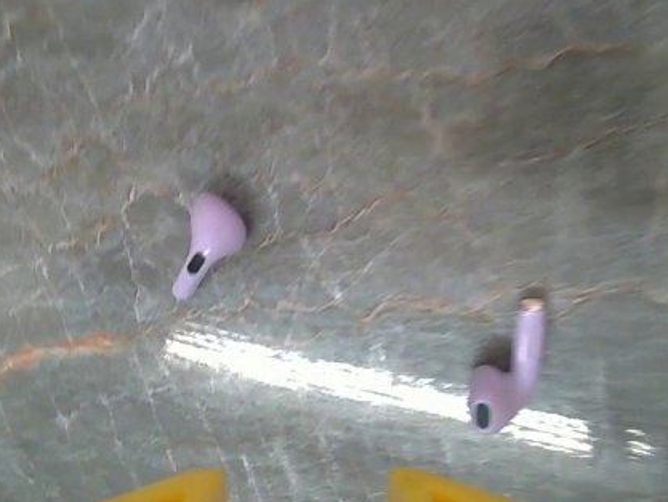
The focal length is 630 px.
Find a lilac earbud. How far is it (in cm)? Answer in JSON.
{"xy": [498, 393], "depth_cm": 14.2}
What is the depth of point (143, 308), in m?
0.186
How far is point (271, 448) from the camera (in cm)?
18.3
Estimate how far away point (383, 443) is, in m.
0.169
